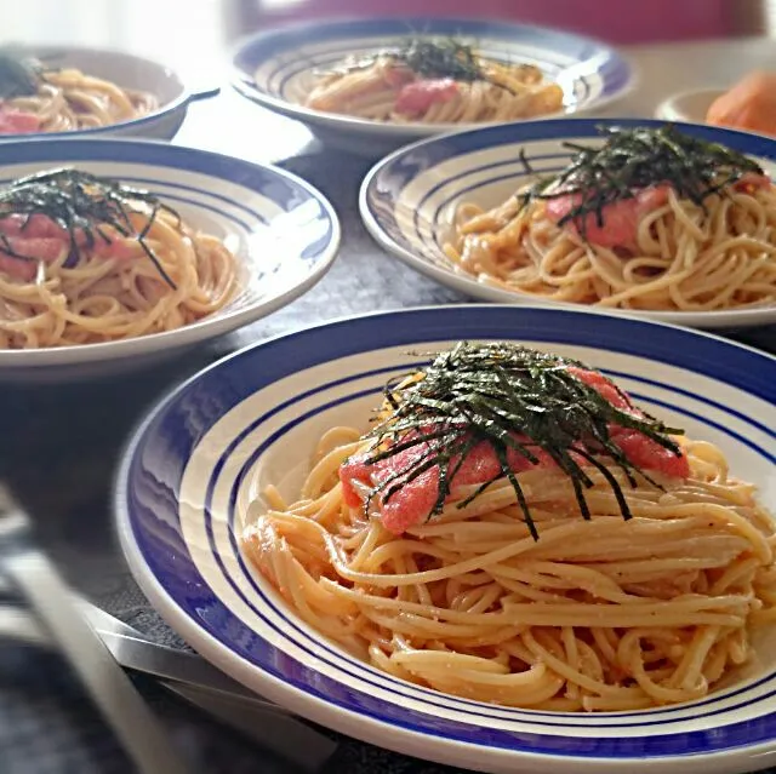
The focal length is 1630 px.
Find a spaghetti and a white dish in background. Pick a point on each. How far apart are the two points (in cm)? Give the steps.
Spaghetti: pixel (435, 87), depth: about 97.0 cm
White dish in background: pixel (335, 40), depth: about 110.6 cm
Offset in the image plane: about 8.6 cm
Depth offset = 110.6 - 97.0 = 13.6 cm
Straight-line distance = sqrt(offset in the image plane^2 + depth offset^2) = sqrt(8.6^2 + 13.6^2) = 16.1 cm
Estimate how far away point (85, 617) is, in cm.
53.5
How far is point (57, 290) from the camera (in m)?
0.718
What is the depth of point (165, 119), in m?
0.857
